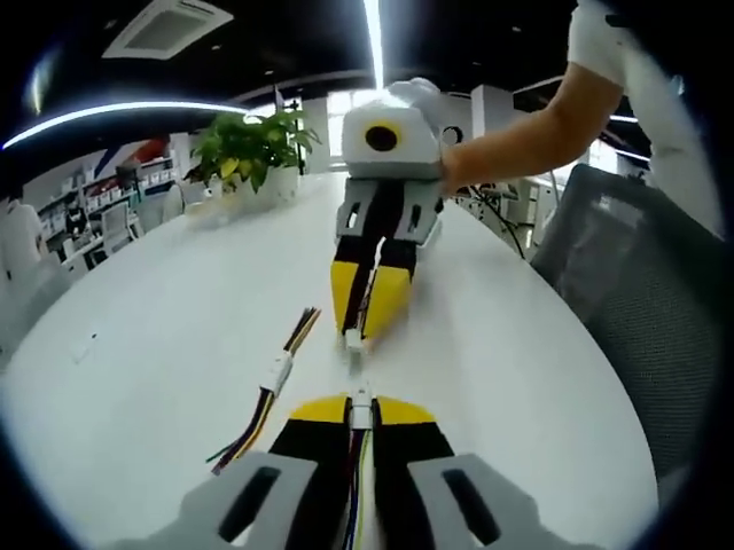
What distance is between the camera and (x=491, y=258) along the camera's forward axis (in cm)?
30.1

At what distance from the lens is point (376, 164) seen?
17.2 centimetres

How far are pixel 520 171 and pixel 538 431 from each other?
303mm

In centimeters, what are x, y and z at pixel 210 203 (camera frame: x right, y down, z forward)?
(-41.7, -22.1, 53.4)

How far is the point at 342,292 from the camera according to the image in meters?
0.164

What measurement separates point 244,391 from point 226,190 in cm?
58.0

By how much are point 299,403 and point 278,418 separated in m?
0.017

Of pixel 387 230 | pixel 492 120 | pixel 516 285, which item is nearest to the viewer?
pixel 387 230

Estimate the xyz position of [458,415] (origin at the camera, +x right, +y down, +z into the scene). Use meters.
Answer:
(0.056, 0.078, 0.121)

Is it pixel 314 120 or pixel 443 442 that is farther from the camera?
pixel 314 120

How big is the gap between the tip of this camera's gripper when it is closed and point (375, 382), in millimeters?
30

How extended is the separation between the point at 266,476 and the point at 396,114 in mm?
199

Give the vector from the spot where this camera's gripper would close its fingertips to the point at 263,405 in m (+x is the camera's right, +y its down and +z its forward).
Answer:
(-0.061, 0.025, 0.005)

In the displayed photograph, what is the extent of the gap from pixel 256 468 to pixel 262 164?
0.645m

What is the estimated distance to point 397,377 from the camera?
5.96 inches

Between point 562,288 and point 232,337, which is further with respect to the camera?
point 562,288

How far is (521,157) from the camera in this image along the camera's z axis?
0.769 feet

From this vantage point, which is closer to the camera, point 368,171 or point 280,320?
point 368,171

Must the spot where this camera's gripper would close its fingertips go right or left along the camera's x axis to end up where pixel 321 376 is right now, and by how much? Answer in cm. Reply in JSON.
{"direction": "left", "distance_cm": 2.7}

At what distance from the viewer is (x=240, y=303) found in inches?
9.21

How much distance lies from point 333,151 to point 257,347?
19.192ft

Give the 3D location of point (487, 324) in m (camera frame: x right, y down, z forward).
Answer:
(0.106, 0.035, 0.188)

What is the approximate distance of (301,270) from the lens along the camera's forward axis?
28.9 cm

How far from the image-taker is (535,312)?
0.642 ft

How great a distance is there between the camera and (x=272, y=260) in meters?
0.321

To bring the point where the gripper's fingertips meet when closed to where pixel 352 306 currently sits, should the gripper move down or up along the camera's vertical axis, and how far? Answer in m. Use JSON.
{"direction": "up", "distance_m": 0.036}

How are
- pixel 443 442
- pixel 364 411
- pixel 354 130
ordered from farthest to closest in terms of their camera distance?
pixel 354 130
pixel 364 411
pixel 443 442
